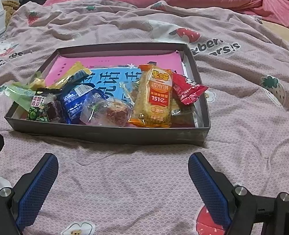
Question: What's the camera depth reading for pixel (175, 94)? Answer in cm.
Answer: 23.2 centimetres.

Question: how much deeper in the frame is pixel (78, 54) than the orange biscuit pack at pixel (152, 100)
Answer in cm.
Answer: 15.6 centimetres.

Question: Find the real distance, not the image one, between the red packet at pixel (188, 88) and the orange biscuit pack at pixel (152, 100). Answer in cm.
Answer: 5.0 centimetres.

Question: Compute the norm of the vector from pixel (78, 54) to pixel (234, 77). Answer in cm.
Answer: 34.0 centimetres.

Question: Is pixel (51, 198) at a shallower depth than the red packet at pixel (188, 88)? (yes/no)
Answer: Yes.

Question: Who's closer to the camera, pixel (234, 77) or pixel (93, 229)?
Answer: Pixel (93, 229).

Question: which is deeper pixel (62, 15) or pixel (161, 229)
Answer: Pixel (62, 15).

